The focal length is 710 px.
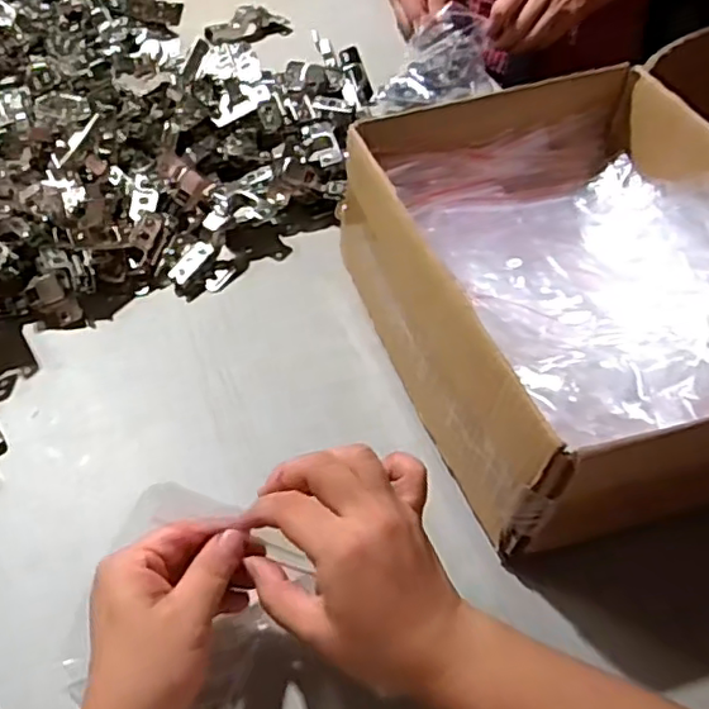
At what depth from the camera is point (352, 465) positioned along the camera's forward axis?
0.374 meters

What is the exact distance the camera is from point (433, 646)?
0.342 meters

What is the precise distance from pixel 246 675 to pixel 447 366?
0.224 m

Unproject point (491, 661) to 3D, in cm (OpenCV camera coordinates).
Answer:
(6.3, 14.6, 34.4)

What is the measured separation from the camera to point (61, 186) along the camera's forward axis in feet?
1.958

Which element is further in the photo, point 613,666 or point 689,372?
point 689,372

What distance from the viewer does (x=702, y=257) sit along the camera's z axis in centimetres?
54.4

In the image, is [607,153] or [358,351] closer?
[358,351]

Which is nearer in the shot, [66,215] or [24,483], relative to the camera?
[24,483]

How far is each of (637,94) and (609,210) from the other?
9.7 centimetres

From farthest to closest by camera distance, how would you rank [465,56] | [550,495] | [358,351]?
[465,56] → [358,351] → [550,495]

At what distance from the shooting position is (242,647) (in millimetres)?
411

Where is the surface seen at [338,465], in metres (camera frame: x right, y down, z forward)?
(-0.010, 0.058, 0.370)

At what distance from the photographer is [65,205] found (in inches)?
22.77

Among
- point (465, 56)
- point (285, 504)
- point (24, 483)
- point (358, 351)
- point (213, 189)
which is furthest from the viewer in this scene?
point (465, 56)

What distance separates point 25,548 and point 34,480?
50 mm

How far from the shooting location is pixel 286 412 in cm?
53.1

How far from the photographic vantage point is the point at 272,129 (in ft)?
2.255

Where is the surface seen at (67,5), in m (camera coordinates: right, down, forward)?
(-0.356, -0.429, 0.847)

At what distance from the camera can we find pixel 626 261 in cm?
56.3

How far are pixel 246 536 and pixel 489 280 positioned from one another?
0.271 metres

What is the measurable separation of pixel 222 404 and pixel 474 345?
20.4 cm

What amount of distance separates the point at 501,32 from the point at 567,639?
65.5 cm
